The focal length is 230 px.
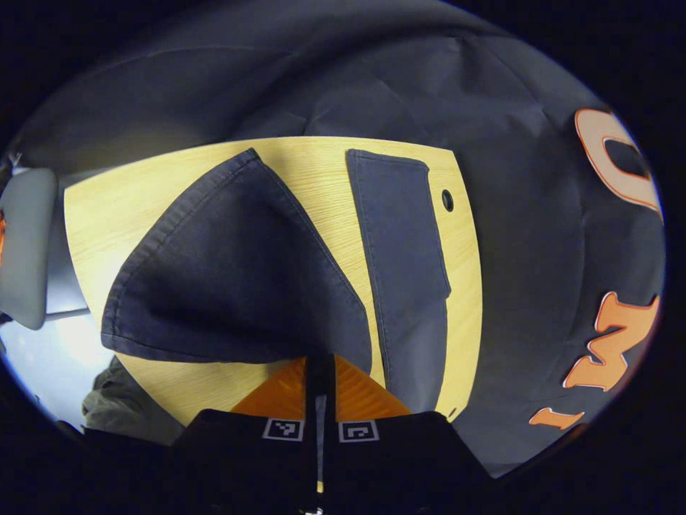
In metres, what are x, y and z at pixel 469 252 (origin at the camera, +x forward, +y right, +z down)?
(0.604, 0.374, -0.020)

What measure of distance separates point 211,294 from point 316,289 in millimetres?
118

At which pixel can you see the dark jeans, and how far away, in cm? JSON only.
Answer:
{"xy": [237, 279], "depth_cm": 20.2}

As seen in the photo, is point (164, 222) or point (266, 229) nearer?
point (164, 222)

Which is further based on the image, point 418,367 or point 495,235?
point 495,235

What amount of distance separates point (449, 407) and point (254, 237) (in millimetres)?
878

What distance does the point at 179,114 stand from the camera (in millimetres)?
414

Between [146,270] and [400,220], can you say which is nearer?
[146,270]

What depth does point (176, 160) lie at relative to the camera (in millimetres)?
177

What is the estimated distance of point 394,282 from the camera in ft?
1.244

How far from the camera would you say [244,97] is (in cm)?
50.0

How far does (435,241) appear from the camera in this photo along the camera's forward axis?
456 mm

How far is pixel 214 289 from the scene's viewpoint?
18.6 centimetres

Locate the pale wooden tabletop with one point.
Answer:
[101, 215]

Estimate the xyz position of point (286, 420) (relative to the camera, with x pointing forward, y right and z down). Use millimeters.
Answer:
(61, -19, 67)

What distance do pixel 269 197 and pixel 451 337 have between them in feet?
1.877

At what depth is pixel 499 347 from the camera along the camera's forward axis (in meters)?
0.610

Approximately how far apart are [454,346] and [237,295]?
1.966 feet

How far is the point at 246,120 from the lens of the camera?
66.1 cm
